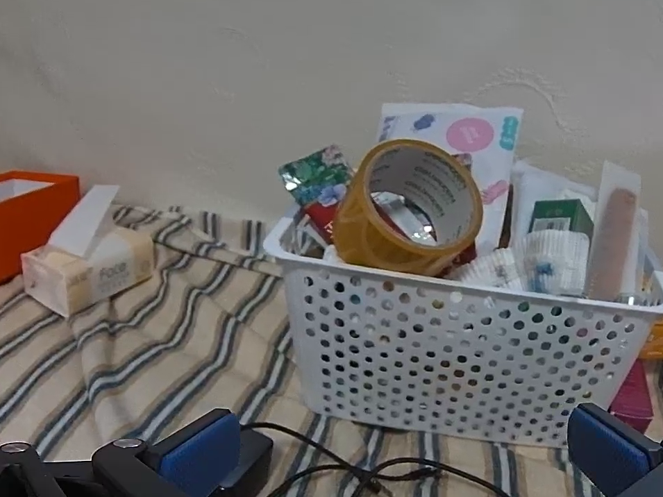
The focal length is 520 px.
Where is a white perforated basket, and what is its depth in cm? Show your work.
Location: (455, 358)
Endpoints: (289, 315), (635, 354)
Size in pixels = √((635 - 289)² + (354 - 315)²) = 348 px
Actual size ≈ 24.8 cm
Distance from the camera = focal length · actual size / size in pixels = 520 · 24.8 / 348 = 37.1 cm
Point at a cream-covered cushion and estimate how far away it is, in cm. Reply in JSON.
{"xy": [385, 38], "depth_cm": 59.2}
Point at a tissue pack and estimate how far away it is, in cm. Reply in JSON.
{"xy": [86, 268], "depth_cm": 48.5}
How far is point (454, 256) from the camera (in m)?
0.352
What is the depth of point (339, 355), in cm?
37.7
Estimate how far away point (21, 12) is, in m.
0.702
